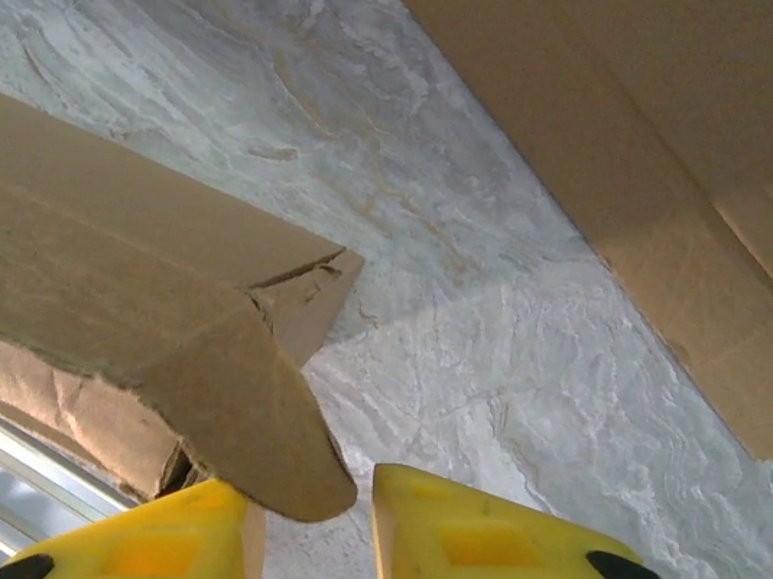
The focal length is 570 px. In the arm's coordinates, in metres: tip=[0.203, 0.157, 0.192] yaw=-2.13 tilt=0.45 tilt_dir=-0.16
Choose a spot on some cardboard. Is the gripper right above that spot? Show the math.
Cardboard: pixel (94, 295)
Where the gripper would land: (319, 494)
Offset right in the image ≈ -0.031 m
Offset up in the image ≈ 0.034 m
Image right, in the arm's axes = (cos(yaw), sin(yaw)) = (cos(-2.13), sin(-2.13)) = (-0.531, -0.848)
Image up, in the arm's axes = (-sin(yaw), cos(yaw)) = (0.848, -0.531)
Move = offset right · image right + offset up · image up = -0.031 · (-0.531, -0.848) + 0.034 · (0.848, -0.531) = (0.045, 0.008) m
Target = tip + move = (0.203, 0.157) + (0.045, 0.008) = (0.248, 0.165) m
Length of the move = √(0.045² + 0.008²) = 0.046 m
Lined up (within 0.02 m)? 0.046 ≥ 0.02, so no
